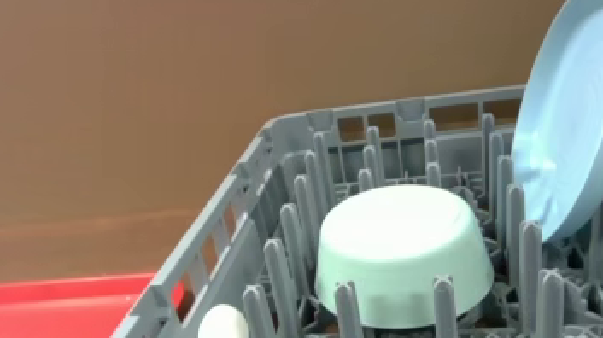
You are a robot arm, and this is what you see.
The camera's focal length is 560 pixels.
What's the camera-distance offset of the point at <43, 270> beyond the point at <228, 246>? 0.170 m.
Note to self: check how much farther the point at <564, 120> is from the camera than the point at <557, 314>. 0.170 m.
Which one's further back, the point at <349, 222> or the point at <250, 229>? The point at <250, 229>.
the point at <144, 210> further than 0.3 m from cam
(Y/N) Y.
